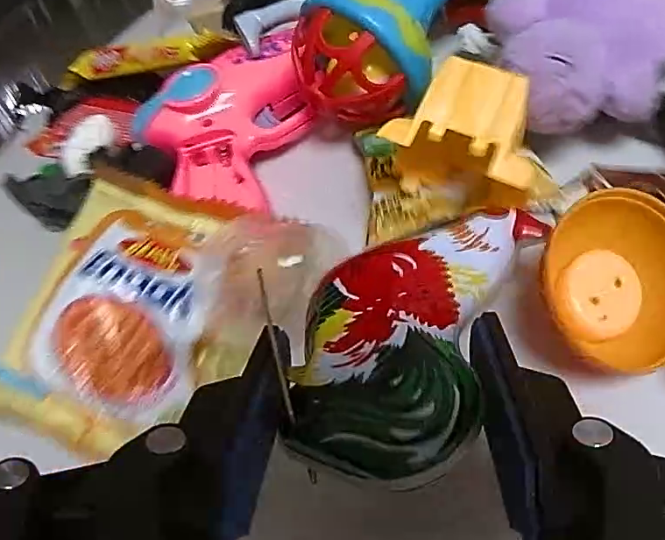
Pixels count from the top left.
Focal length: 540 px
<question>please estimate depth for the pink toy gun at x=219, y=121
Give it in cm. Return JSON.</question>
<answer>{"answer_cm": 22.9}</answer>
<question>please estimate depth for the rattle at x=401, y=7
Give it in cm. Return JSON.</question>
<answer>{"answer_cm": 19.3}</answer>
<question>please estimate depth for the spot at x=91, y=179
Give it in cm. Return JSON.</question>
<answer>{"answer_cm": 22.1}</answer>
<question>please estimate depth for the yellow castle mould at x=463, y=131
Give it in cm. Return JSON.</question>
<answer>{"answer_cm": 14.0}</answer>
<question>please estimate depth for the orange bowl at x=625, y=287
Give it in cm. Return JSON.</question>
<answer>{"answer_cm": 12.7}</answer>
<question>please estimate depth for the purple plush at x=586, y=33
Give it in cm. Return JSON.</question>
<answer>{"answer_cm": 15.4}</answer>
